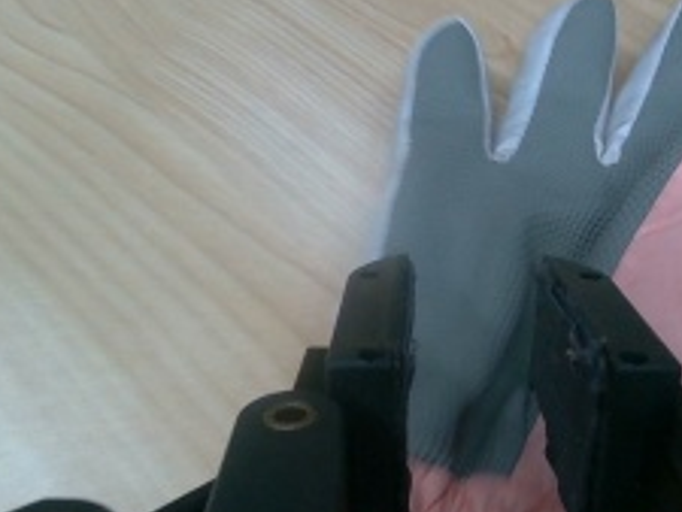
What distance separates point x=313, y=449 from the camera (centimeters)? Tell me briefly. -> From where the picture was taken, point x=313, y=449 is about 6.6 cm away.
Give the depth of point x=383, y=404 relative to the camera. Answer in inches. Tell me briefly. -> Along the camera's viewing axis, point x=383, y=404 is 3.0 in out.
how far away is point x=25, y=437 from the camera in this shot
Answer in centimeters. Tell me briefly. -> Looking through the camera, point x=25, y=437 is about 16.7 cm away.
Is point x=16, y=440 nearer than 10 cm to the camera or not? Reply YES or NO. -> NO.
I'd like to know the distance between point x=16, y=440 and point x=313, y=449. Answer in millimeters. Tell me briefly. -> The Euclidean distance from point x=16, y=440 to point x=313, y=449 measures 129 mm.
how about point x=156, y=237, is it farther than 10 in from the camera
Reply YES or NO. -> NO.
